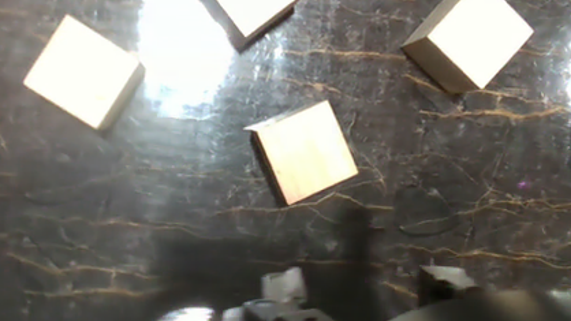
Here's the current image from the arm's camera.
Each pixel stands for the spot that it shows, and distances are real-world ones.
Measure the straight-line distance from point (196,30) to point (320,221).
15.8 cm
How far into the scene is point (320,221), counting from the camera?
43.7 cm
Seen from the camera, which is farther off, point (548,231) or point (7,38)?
point (548,231)
